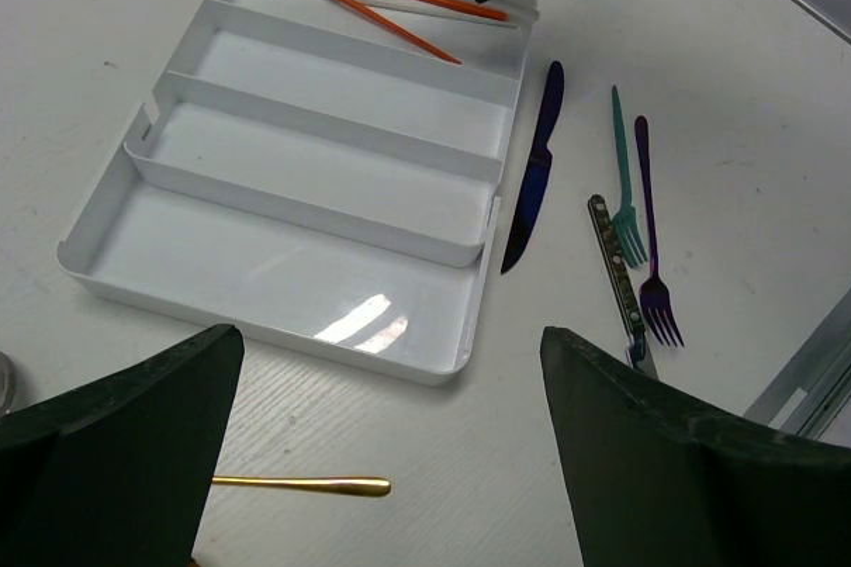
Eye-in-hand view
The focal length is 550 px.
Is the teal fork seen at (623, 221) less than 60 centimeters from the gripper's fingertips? yes
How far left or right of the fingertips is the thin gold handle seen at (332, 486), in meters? left by 0.043 meters
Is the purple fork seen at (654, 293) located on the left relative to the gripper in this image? no
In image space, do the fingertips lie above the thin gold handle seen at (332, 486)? yes
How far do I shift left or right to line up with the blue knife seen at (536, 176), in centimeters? right by 10.7 centimeters
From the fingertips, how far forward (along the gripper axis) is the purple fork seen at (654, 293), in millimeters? about 177 millimeters
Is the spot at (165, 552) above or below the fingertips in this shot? below
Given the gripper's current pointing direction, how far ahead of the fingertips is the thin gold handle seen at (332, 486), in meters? about 0.036 meters
